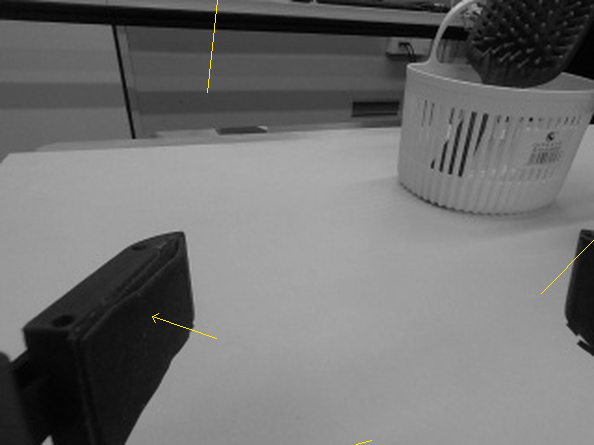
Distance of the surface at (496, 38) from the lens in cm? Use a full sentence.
The distance between the lens and the surface at (496, 38) is 30.6 cm.
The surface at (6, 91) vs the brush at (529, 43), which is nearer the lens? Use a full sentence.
Comparing the surface at (6, 91) with the brush at (529, 43), the nearer to the camera is the brush at (529, 43).
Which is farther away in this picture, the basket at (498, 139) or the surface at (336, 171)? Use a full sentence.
Comparing the surface at (336, 171) and the basket at (498, 139), the more distant object is the surface at (336, 171).
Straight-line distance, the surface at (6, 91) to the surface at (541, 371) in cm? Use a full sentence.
The straight-line distance between the surface at (6, 91) and the surface at (541, 371) is 145.9 cm.
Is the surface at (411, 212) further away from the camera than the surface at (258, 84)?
no
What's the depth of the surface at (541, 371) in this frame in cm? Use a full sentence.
The distance from the camera to the surface at (541, 371) is 17.8 cm.
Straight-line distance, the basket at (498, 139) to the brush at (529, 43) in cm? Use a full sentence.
Taking depth into account, the basket at (498, 139) and the brush at (529, 43) are 8.9 cm apart.
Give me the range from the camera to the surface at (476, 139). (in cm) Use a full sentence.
The distance between the lens and the surface at (476, 139) is 28.5 cm.
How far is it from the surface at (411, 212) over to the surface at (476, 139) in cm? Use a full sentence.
In the real scene, the surface at (411, 212) and the surface at (476, 139) are separated by 7.4 cm, point to point.
